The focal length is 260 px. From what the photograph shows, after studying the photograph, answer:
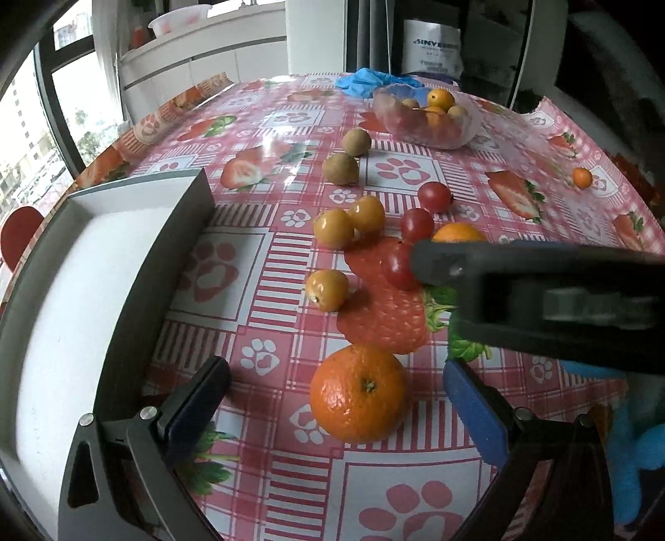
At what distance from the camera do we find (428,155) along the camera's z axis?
0.223 m

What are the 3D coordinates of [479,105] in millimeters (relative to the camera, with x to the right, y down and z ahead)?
(308, -384, 384)

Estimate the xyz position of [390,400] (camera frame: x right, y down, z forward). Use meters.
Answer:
(0.019, 0.039, 0.079)

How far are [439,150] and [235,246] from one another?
0.226m

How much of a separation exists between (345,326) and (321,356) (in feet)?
0.063

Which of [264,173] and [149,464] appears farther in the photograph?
[264,173]

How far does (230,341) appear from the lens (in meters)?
0.120

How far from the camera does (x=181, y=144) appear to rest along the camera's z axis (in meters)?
0.256

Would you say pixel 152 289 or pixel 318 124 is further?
pixel 318 124

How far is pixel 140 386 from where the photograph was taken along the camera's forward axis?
0.099 metres

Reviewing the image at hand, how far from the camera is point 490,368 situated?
11.1cm

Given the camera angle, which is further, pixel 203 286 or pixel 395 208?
pixel 395 208

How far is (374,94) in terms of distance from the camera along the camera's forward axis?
218 mm

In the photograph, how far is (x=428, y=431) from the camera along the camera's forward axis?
9.6 centimetres

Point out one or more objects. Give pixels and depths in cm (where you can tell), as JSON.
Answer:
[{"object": "pink strawberry-and-paw-print oilcloth", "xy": [407, 175], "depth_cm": 19.9}, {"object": "bowl", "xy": [182, 23]}]

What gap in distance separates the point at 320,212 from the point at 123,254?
15.8 cm

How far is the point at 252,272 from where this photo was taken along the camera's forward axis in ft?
0.469
